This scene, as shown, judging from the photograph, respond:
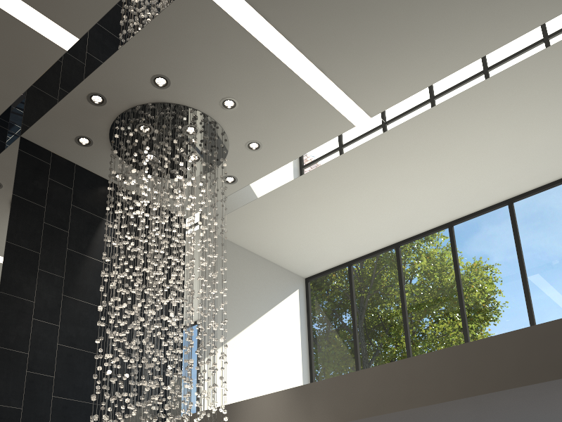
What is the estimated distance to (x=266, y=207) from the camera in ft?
27.2

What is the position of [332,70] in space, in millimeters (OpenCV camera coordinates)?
(501, -1317, 6266)

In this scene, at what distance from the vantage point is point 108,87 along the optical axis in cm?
638

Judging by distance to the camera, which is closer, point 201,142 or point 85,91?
point 85,91

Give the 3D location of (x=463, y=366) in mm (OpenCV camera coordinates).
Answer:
(1644, 1376, 5251)

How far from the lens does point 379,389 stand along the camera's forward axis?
18.8 ft

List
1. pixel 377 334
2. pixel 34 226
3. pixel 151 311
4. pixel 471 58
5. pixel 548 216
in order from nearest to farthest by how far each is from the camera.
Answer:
pixel 151 311 < pixel 471 58 < pixel 34 226 < pixel 548 216 < pixel 377 334

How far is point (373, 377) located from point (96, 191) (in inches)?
156

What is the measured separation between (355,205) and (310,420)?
3214mm

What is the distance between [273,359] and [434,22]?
5016mm

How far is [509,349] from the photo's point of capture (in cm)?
505

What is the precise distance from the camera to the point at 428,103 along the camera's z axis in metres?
6.68

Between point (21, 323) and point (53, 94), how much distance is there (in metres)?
2.30

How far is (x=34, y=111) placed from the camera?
21.8 ft

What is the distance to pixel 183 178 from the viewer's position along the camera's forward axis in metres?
6.18

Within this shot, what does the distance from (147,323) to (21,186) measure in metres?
2.42

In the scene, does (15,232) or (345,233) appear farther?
(345,233)

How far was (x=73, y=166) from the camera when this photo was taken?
24.1 feet

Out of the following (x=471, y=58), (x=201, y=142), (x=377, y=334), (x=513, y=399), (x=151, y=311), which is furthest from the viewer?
(x=377, y=334)

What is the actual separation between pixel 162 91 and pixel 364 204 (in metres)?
3.13

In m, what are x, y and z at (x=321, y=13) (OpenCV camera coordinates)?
(0.36, -1.66, 5.70)

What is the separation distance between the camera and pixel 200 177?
7.17m

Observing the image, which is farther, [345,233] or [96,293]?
[345,233]
